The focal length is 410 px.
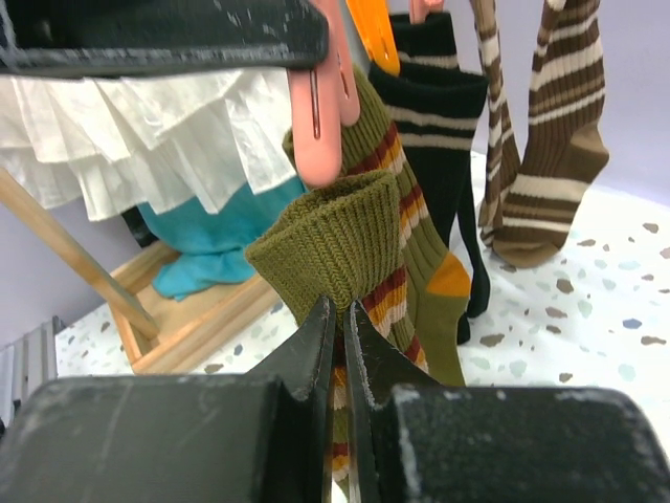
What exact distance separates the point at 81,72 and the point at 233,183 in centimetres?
37.0

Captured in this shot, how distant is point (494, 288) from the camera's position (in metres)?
0.462

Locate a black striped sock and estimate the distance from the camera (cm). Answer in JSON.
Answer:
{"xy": [440, 94], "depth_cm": 24.9}

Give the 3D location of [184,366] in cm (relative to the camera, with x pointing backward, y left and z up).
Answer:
(-50.2, 19.4, -13.2)

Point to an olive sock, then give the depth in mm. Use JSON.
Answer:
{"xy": [335, 236], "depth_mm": 134}

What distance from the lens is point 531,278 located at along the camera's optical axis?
457mm

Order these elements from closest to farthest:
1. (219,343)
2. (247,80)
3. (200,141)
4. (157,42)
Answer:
1. (157,42)
2. (247,80)
3. (200,141)
4. (219,343)

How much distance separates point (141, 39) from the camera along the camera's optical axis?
110 mm

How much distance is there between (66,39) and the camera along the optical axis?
0.107 meters

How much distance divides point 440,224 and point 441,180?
0.037 metres

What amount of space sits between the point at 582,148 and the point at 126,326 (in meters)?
0.559

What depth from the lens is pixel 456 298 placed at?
1.085 ft

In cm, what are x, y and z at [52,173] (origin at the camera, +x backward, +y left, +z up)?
(-50.5, 36.1, 10.5)

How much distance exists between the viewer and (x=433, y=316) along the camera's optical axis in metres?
0.335

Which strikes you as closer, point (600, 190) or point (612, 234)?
point (612, 234)

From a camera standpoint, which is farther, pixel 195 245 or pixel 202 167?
pixel 195 245

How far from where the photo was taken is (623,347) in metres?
0.373

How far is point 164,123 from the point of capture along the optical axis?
37.4cm

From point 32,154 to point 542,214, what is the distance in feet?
1.887
